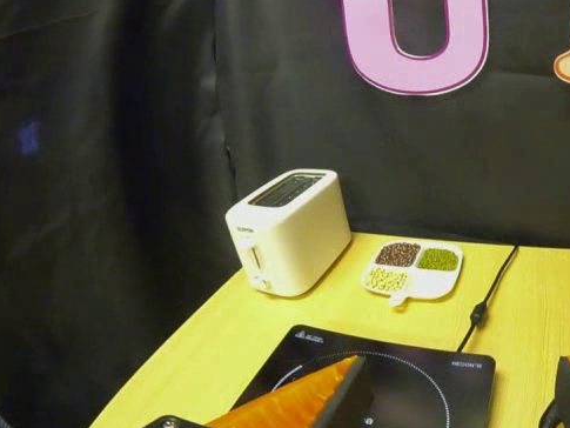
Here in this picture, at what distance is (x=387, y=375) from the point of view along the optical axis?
35.1cm

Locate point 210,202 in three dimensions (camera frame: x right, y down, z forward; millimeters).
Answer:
(-187, -29, 920)

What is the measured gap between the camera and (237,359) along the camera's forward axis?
0.507 metres

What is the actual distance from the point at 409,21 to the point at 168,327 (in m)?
0.931

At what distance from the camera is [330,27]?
22.76 inches

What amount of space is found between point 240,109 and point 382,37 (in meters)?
0.358

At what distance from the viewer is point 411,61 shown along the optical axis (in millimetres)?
517

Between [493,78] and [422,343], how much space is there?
437 millimetres

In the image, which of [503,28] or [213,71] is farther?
[213,71]

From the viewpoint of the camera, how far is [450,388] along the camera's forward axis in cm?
30.9

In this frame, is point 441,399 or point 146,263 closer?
point 441,399

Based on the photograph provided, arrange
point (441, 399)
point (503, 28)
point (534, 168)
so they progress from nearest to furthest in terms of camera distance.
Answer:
point (441, 399), point (503, 28), point (534, 168)

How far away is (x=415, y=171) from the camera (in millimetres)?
604

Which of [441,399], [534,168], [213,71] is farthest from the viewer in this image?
[213,71]

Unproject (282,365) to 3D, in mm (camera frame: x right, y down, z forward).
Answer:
(-18, 191, 406)

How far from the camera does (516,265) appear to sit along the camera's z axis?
506 millimetres

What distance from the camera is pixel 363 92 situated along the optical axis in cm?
59.5

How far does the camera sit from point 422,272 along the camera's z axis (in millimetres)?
545

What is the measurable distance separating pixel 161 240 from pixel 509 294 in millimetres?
754

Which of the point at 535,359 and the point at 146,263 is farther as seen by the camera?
the point at 146,263

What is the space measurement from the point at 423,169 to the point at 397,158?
51 mm

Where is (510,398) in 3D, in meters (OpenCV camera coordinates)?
(0.218, 0.237, 0.311)

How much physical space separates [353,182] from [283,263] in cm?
23.9
